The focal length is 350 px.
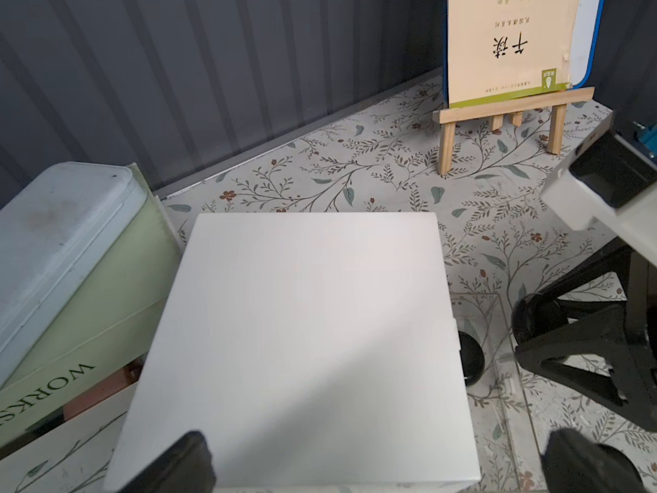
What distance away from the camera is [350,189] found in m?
0.465

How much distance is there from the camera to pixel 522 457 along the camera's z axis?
26.9 centimetres

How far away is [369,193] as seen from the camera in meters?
0.458

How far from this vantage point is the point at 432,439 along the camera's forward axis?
158 mm

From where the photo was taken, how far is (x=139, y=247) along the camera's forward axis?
307mm

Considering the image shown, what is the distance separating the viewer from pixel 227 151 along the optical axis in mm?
540

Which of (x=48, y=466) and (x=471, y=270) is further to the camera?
(x=471, y=270)

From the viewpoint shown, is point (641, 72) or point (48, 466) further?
point (641, 72)

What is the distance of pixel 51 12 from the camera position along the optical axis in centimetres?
35.4

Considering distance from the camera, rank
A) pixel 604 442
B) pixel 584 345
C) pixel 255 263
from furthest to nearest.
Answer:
pixel 604 442 → pixel 255 263 → pixel 584 345

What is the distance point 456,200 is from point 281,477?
37.4cm

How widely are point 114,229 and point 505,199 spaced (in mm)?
425

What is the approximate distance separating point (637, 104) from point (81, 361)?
825 millimetres

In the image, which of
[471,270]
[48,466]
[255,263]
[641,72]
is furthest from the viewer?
[641,72]

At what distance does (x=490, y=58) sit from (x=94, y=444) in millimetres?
525

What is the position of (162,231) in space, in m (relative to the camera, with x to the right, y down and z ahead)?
(-0.136, -0.011, 0.314)

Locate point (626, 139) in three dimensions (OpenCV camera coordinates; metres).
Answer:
(0.130, -0.044, 0.137)

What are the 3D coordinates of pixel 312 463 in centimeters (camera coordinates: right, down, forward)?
(-0.6, 9.1, 15.9)

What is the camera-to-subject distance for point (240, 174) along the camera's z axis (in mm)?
492

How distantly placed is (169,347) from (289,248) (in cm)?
8.2

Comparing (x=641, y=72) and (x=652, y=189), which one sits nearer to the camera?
(x=652, y=189)

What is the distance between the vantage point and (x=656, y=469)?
9.94 inches

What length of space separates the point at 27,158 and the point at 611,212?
1.712ft
